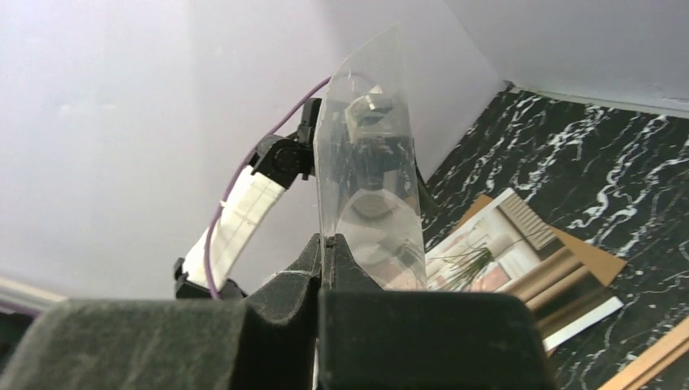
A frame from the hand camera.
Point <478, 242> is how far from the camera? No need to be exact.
71 centimeters.

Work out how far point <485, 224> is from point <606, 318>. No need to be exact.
27 centimeters.

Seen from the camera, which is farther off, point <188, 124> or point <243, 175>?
Point <188, 124>.

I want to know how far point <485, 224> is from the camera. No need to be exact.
72 centimeters.

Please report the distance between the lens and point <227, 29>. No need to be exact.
66 centimeters.

